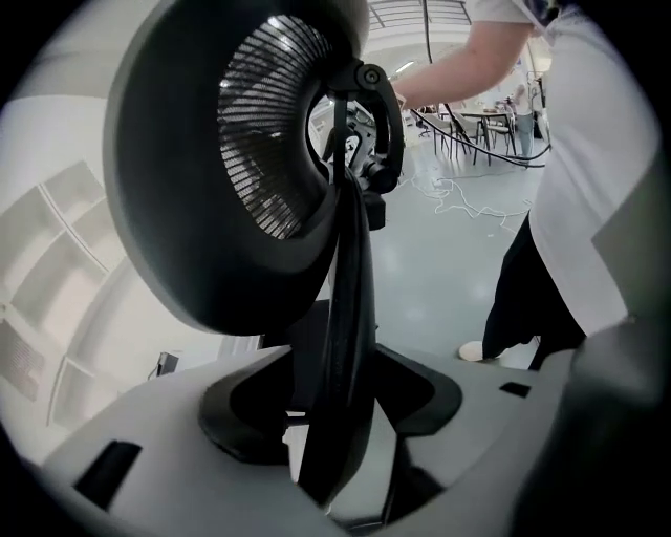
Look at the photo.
Query: distance from camera to the point at x=439, y=205, in centimetres? A rough figure will do.
Result: 135
Query: distance from camera to the point at x=407, y=168, in centimetres? A rough figure will do.
Result: 216
Query: distance from camera to the point at x=453, y=219, in centimetres? A rough figure will do.
Result: 117
Query: distance from camera to the point at x=457, y=281, in centimetres? A rough figure will do.
Result: 88
Query: distance from camera to the point at x=383, y=320, in centimetres? A rough figure will do.
Result: 100
Query: distance from camera to the point at x=479, y=224, in centimetres? A rough figure will do.
Result: 99
Query: For this image, determine the depth of the point at x=480, y=259. [centimetres] A rough figure will do.
Result: 86
Query: how far is it the point at x=453, y=219 to the point at x=407, y=168
[centimetres] A rough figure will do.
Result: 155
